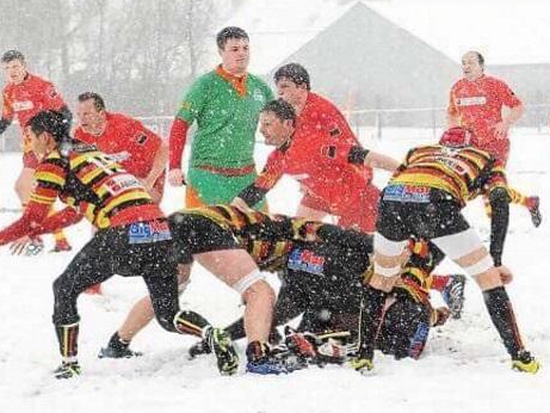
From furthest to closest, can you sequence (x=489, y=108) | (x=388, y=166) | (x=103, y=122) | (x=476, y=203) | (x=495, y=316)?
(x=476, y=203)
(x=489, y=108)
(x=103, y=122)
(x=388, y=166)
(x=495, y=316)

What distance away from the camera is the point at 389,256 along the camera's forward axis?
11.7m

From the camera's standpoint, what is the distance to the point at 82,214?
482 inches

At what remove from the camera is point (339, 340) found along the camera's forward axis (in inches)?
481

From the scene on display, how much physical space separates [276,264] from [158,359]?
965mm

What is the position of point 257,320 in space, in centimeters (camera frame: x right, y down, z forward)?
(-10, 66, 1166)

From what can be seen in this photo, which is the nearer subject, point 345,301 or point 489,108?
point 345,301

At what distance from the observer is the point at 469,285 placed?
17122 mm

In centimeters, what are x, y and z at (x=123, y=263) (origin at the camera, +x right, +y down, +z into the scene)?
(-87, 32, 1146)

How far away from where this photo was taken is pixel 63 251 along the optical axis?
21.1 metres

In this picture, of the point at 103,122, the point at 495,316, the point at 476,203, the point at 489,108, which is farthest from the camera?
the point at 476,203

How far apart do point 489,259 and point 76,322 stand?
2450 millimetres

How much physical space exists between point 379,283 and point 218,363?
108cm

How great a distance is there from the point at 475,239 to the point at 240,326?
2.07m

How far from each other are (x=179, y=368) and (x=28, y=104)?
9.03m

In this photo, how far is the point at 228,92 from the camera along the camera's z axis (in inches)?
609

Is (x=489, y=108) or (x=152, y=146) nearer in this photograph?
(x=152, y=146)

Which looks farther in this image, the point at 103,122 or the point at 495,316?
the point at 103,122

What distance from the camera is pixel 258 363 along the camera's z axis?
1135cm

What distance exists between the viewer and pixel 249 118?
15.6 meters

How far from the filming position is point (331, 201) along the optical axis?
14.6m

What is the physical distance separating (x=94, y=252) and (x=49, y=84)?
972 centimetres

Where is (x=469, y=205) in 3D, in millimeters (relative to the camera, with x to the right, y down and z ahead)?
(2911, -9, 29873)
